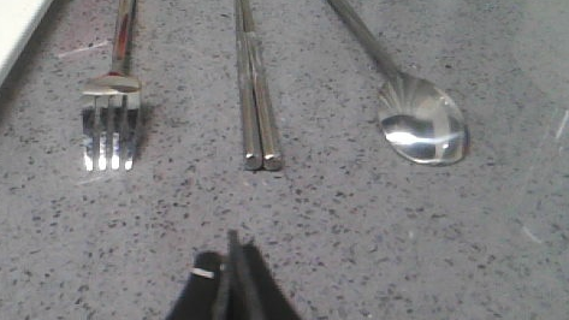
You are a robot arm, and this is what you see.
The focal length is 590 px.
[request] If the camera photo were rotated 180 degrees, which side of the fork at pixel (x=112, y=93) would the spoon at pixel (x=422, y=125) appear on: left or right?
[reply] left
[request] When laying out callouts, which side of the fork at pixel (x=112, y=93), left or right, is nearer the gripper?
[reply] right
[request] Is the spoon at pixel (x=422, y=125) more or less of a hazard to an arm working on the left side of the view than to one on the right?
[reply] less
[request] Does `assert z(the slim shiny utensil handle at pixel (x=337, y=1)) >= z(the fork at pixel (x=112, y=93))` pass, with z the distance along the camera's optical axis?
[reply] yes
[request] For which would a laser rangefinder at the camera measure a shorter light flight time: the fork at pixel (x=112, y=93) or the slim shiny utensil handle at pixel (x=337, y=1)?
[reply] the fork
